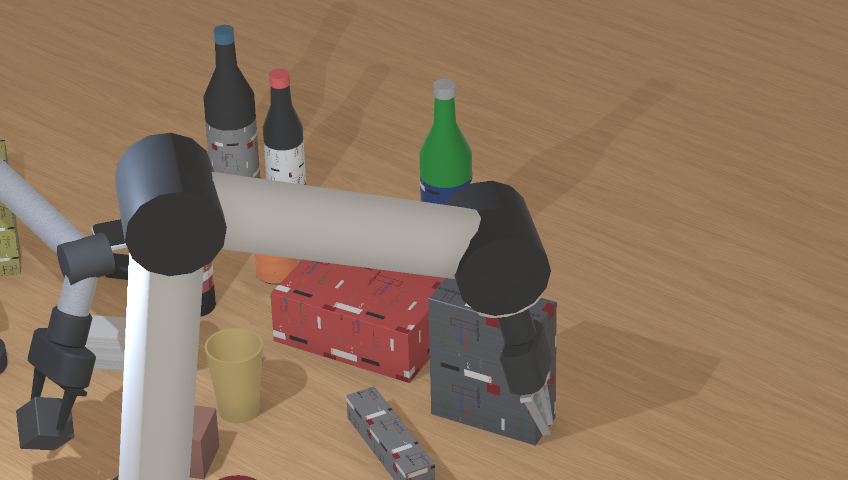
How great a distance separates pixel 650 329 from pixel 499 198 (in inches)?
28.17

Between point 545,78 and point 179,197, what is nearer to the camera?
point 179,197

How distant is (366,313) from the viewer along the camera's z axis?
136.95 inches

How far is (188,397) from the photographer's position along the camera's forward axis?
9.419 feet

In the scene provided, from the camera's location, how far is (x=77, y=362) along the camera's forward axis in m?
3.17

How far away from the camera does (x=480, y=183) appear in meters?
2.95

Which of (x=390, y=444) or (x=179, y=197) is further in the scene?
(x=390, y=444)

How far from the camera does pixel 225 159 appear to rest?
12.397ft

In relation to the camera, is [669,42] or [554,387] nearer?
[554,387]

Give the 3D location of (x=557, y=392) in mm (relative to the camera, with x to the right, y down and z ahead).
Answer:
(183, 210, 3463)

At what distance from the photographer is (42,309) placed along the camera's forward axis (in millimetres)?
3645

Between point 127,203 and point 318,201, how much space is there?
220 mm

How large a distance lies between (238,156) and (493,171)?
1.344ft

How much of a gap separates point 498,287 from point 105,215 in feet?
3.63

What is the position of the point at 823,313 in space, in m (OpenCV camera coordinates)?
(0.570, 0.105, 3.597)

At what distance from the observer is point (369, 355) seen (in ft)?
11.46

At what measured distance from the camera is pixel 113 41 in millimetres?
4261
